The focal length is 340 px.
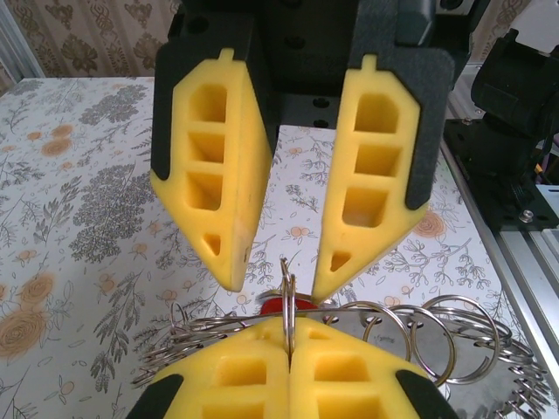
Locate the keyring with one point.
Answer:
[219,322]

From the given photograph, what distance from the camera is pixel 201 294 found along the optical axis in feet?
1.027

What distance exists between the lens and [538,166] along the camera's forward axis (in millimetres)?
424

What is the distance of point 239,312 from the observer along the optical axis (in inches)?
11.81

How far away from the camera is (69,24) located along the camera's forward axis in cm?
61.3

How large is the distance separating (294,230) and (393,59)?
287 millimetres

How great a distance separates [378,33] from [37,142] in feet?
1.821

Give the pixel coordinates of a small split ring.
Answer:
(288, 292)

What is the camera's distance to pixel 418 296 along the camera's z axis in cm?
30.6

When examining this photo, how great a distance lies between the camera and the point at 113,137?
0.490 metres

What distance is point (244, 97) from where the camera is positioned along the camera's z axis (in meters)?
0.092

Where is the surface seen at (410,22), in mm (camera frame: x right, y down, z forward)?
(31, -46, 83)

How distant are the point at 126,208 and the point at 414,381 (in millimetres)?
390

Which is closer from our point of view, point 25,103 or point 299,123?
point 299,123

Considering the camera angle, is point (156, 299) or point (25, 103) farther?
point (25, 103)

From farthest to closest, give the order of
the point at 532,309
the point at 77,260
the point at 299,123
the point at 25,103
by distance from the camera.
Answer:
the point at 25,103 > the point at 77,260 > the point at 532,309 > the point at 299,123

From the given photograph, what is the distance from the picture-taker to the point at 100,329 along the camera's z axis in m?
0.292

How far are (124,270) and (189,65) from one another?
0.292 metres

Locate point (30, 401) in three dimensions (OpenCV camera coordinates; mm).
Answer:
(-190, 144, 255)
